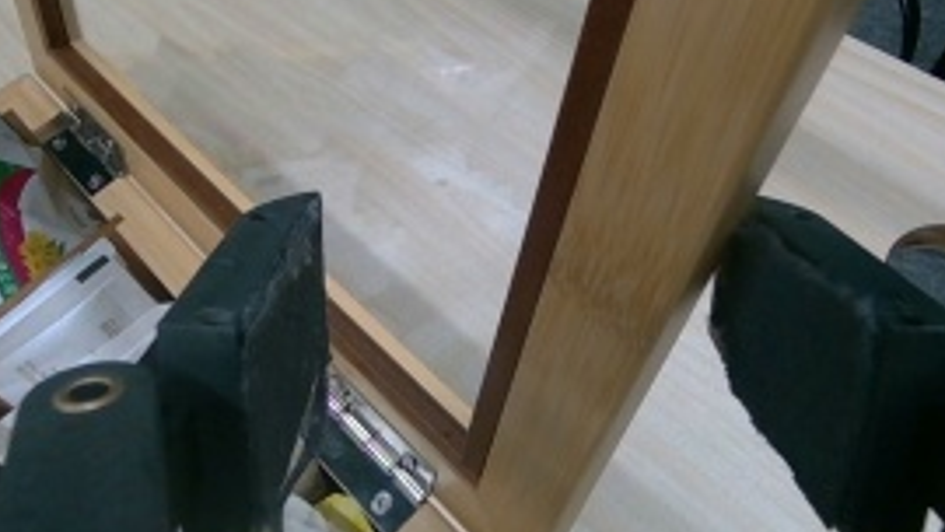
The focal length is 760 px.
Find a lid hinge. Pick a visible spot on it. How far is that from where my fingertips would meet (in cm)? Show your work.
Where the fingertips would meet: at (513, 239), depth ≈ 11.2 cm
Lid hinge: at (369, 460), depth ≈ 17.9 cm
Forward = object depth − fingertip depth = 17.9 − 11.2 = 6.7 cm
Right of the fingertips ≈ -2.9 cm
Down from the fingertips ≈ 5.6 cm
Total distance = √(forward² + right² + down²) = √(6.7² + (-2.9)² + 5.6²) = 9.2 cm
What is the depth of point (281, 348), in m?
0.08
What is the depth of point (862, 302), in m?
0.07
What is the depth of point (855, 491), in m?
0.07
